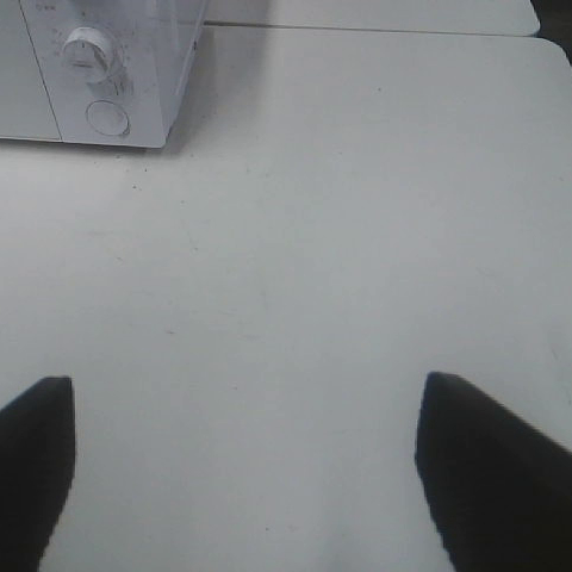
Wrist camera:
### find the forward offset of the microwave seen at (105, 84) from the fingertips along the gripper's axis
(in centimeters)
roughly 40.0 cm

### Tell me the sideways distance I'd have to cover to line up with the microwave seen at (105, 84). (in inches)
left: 4.1 in

